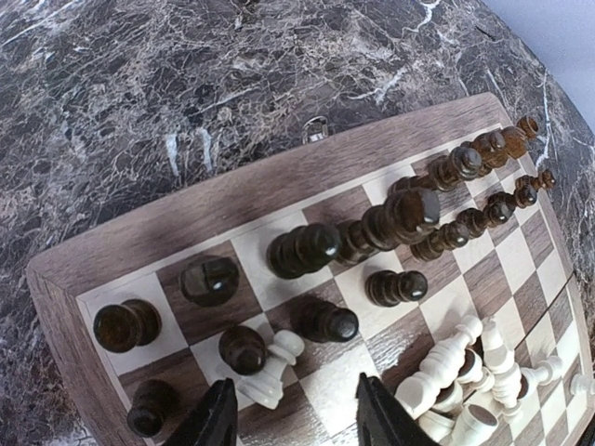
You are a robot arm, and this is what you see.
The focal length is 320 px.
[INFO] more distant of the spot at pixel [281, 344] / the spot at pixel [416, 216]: spot at pixel [281, 344]
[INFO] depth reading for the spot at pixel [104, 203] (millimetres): 132
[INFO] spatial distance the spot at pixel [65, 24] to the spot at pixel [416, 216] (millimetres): 232
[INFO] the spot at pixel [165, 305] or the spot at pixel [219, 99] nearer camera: spot at pixel [165, 305]
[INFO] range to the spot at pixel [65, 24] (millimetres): 145
